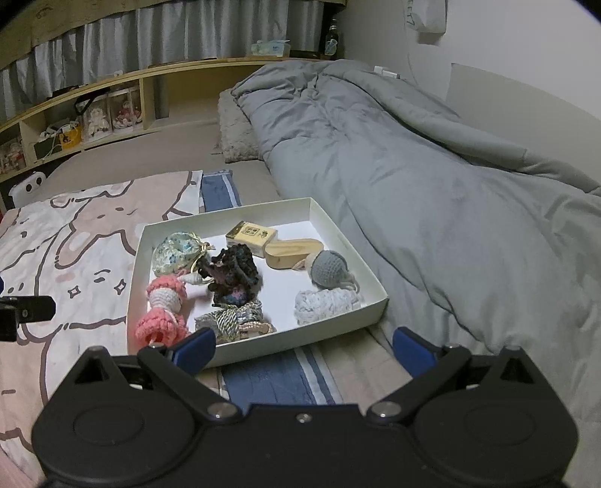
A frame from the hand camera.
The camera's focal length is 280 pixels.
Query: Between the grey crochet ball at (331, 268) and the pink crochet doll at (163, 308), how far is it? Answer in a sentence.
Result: I get 0.221 metres.
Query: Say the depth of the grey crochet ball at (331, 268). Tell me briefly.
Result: 0.372 metres, roughly.
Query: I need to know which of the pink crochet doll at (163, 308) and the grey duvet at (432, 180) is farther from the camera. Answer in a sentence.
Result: That's the grey duvet.
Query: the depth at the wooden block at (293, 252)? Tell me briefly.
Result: Roughly 0.418 metres from the viewpoint.
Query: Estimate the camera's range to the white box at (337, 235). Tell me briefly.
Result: Approximately 0.437 metres.
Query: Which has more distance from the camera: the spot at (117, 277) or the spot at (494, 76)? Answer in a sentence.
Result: The spot at (494, 76) sits farther back.
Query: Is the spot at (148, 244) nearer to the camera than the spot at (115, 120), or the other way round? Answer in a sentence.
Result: It's the spot at (148, 244).
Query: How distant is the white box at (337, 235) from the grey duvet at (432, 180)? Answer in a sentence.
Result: I get 0.179 metres.
